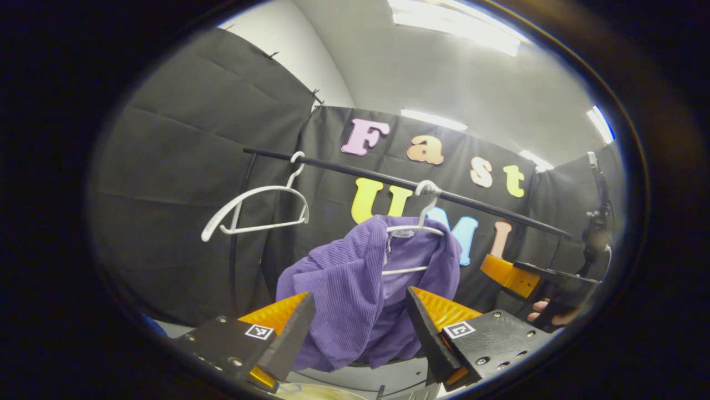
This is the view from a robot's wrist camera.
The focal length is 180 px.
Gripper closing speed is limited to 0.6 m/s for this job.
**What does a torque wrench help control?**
How tightly a bolt is turned

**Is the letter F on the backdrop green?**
No, the letter F is pink.

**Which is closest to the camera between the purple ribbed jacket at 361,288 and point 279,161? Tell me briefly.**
the purple ribbed jacket at 361,288

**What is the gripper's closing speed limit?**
The closing speed limit is 0.6 m/s.

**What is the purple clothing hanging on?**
It is hanging on a white hanger on the black rail.

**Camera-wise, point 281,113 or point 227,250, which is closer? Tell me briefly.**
Point 227,250 is closer.

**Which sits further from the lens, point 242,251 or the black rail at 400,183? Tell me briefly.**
point 242,251

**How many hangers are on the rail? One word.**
Two

